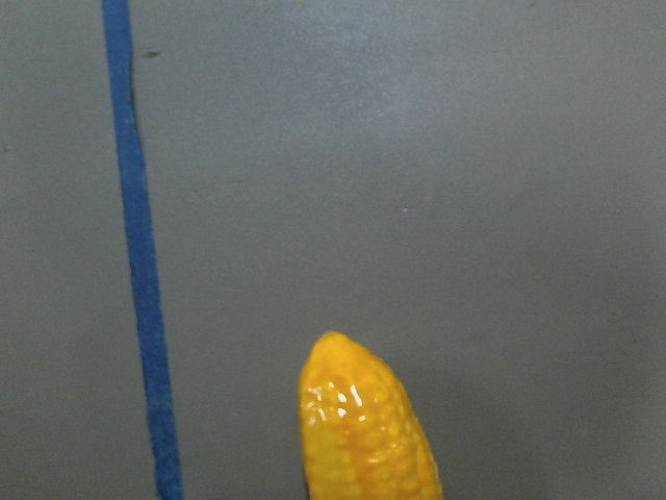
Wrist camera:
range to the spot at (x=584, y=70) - 17.5 cm
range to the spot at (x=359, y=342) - 17.4 cm
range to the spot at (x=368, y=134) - 17.5 cm
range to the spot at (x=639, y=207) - 17.4 cm
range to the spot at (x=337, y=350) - 15.0 cm
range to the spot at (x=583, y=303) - 17.3 cm
